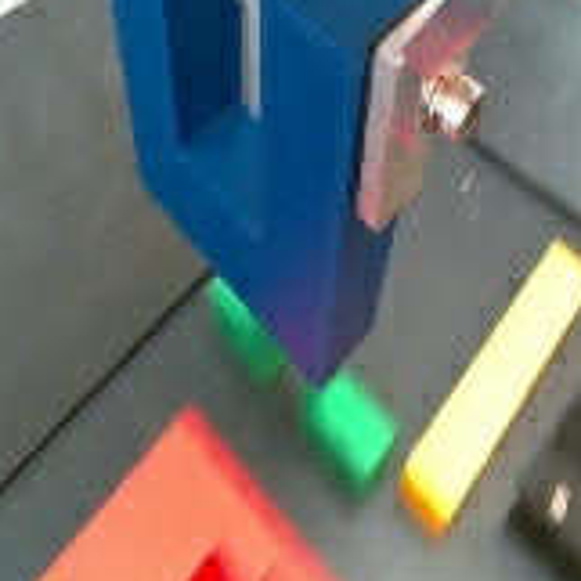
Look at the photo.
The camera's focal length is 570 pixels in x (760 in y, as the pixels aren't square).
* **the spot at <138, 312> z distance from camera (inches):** 18.1
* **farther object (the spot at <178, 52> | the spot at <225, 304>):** spot at <225, 304>
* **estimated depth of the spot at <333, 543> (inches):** 15.5
